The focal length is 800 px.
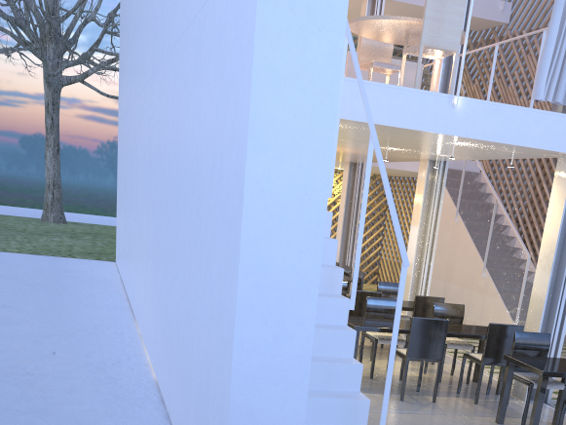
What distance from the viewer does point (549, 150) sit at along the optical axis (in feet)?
13.5

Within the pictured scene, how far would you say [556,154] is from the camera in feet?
14.1

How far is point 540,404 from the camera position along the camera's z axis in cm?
333

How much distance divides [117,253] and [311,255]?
7.22 m

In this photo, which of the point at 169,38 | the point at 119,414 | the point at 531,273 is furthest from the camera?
the point at 531,273

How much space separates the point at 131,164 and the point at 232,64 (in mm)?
4554

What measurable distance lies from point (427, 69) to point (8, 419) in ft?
24.0

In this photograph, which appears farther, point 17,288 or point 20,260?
point 20,260

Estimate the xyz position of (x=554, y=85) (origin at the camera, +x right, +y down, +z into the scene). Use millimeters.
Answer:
(1302, -575, 4215)

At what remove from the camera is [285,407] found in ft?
6.31

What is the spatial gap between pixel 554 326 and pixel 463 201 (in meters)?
3.57

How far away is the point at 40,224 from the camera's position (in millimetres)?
14080

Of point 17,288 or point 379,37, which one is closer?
point 379,37

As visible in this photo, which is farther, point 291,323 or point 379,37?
point 379,37

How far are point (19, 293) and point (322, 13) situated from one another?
15.9 ft

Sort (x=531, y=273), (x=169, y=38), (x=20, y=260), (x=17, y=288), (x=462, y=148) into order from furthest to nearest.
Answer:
(x=20, y=260) → (x=531, y=273) → (x=17, y=288) → (x=462, y=148) → (x=169, y=38)

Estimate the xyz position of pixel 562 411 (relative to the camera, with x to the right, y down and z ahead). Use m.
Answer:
(1.18, 0.79, 3.27)

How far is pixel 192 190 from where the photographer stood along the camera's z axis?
2.80 meters

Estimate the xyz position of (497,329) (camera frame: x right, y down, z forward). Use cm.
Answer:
(106, 55, 399)

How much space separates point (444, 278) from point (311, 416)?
520 centimetres

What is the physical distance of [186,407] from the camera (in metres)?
2.68

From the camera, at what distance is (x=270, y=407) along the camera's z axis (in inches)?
75.4

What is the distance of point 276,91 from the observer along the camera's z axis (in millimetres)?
1892
